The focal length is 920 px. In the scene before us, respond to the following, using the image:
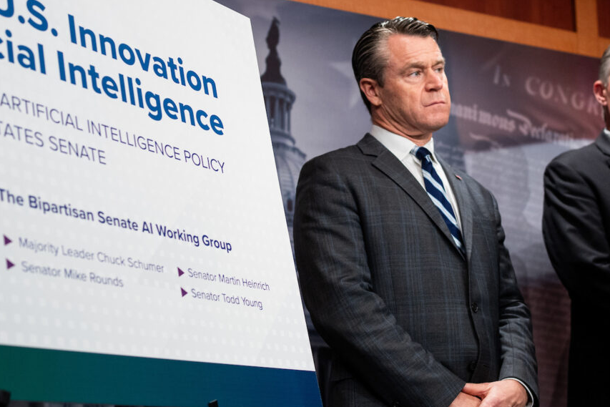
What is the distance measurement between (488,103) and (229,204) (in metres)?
2.01

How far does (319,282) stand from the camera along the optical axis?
210 cm

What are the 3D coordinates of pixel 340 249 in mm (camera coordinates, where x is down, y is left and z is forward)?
(105, -81, 2118)

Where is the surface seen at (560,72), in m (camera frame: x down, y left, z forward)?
(-0.55, -1.07, 3.77)

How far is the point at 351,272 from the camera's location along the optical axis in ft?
6.82

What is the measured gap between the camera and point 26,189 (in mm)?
1419

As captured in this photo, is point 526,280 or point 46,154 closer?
point 46,154

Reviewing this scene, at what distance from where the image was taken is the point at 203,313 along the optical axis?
5.34 ft

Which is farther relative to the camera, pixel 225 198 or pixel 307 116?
pixel 307 116

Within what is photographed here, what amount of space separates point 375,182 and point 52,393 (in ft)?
3.49

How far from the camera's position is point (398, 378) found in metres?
1.97

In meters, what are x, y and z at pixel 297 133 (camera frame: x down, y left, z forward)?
(-0.24, 0.03, 3.13)

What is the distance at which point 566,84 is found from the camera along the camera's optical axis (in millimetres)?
3775

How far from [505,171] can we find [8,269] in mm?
2470

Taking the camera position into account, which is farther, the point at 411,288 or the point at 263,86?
the point at 263,86

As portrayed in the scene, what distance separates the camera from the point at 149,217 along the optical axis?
1.60 meters

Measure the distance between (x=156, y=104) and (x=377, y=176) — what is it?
0.71 meters

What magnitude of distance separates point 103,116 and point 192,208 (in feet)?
0.75

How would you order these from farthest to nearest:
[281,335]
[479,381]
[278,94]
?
[278,94]
[479,381]
[281,335]

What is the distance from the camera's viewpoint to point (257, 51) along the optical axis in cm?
319

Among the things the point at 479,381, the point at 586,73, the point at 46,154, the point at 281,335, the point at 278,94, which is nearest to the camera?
the point at 46,154

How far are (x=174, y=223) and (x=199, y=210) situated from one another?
0.24 ft

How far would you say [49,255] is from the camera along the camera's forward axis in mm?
1418
